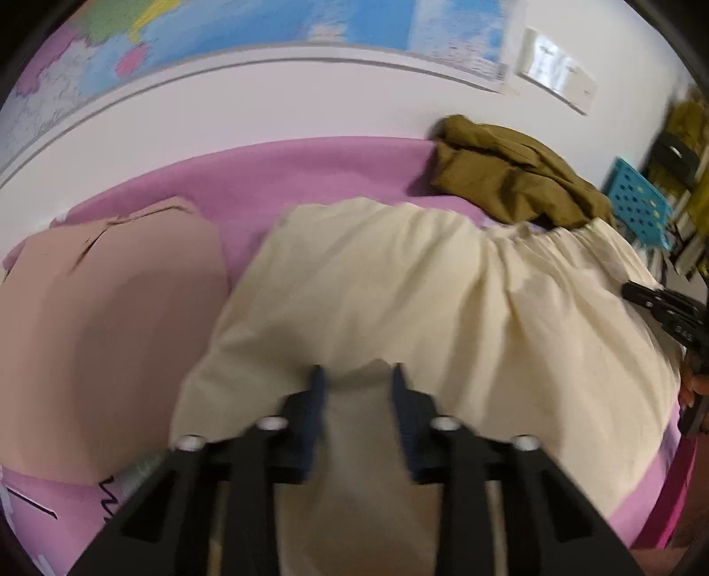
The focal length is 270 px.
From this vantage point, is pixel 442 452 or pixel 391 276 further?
pixel 391 276

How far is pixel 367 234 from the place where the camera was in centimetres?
13.2

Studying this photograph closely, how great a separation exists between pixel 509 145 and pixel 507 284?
0.804 ft

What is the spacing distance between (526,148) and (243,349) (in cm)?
38.8

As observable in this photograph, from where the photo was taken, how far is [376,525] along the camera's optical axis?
0.243 ft

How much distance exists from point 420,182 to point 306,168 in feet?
0.486

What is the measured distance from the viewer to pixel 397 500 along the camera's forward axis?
0.265ft

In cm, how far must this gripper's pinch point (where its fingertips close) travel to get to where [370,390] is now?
2.6

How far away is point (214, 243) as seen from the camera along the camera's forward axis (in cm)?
17.7

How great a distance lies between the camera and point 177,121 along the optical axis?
0.583ft

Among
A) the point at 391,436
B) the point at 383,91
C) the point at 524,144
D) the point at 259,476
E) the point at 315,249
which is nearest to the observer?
the point at 259,476

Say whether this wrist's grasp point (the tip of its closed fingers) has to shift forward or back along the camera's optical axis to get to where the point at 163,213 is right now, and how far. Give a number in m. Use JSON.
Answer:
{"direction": "forward", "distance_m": 0.057}

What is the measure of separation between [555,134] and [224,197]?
0.553 meters

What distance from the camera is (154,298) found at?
0.425 ft

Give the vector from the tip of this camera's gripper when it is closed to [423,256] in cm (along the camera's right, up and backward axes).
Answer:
(3.5, 5.9, -0.5)

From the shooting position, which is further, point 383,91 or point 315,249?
point 383,91

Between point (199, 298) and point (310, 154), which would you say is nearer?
point (199, 298)

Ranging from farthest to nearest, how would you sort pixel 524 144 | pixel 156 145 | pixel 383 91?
pixel 524 144, pixel 383 91, pixel 156 145

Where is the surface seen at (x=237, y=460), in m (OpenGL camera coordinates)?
(-0.031, -0.041, -0.059)

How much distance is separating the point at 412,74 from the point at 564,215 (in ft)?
0.815

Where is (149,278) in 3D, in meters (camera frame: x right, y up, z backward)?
(-0.127, 0.016, -0.134)

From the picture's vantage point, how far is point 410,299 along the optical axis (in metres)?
0.123

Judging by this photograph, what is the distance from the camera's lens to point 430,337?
11.9 centimetres

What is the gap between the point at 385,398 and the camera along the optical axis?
0.340 ft

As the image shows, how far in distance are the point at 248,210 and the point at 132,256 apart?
14.6 cm

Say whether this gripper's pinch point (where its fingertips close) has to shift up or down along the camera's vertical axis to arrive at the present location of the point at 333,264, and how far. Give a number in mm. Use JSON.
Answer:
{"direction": "up", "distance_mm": 53}

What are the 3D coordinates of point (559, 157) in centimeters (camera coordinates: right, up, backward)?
(33.8, 24.3, -30.8)
